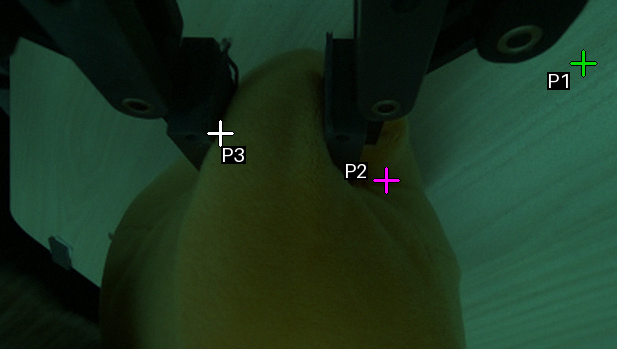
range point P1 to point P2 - 7.8 centimetres
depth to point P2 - 10.1 centimetres
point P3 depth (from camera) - 8.2 centimetres
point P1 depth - 11.2 centimetres
